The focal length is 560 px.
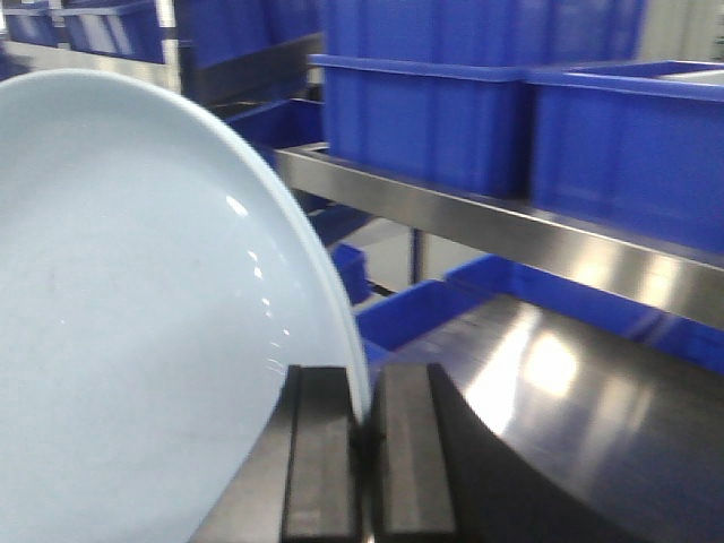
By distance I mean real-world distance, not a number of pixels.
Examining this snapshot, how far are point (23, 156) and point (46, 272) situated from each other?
1.63 inches

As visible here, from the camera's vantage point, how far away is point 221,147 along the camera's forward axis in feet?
0.53

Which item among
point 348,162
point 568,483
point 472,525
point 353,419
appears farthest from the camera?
point 348,162

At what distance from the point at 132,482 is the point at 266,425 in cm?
10.4

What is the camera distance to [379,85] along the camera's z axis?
2.680ft

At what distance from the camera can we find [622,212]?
0.64 meters

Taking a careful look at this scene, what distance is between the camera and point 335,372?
113mm

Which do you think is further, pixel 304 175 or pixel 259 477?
pixel 304 175

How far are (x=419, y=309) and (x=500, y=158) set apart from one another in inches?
23.36

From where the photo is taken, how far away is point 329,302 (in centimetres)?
13.6

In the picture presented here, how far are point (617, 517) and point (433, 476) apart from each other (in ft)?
1.56

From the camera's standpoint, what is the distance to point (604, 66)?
75.2 centimetres

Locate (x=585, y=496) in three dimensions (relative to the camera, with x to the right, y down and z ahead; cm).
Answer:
(19.5, 21.1, 49.2)

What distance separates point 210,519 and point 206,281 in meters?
0.11

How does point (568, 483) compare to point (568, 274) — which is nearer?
point (568, 483)

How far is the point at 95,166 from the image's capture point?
0.20 metres

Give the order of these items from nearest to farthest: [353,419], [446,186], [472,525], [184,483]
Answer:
[472,525] < [353,419] < [184,483] < [446,186]

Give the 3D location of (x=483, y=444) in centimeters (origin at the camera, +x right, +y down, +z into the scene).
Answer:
(1.9, 3.0, 8.8)

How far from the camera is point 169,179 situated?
19.6 cm

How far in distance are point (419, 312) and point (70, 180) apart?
1.12m

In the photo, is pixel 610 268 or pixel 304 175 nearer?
pixel 610 268

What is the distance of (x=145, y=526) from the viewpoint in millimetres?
175

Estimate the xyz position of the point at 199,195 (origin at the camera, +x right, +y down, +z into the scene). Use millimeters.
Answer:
(-55, -20, 192)
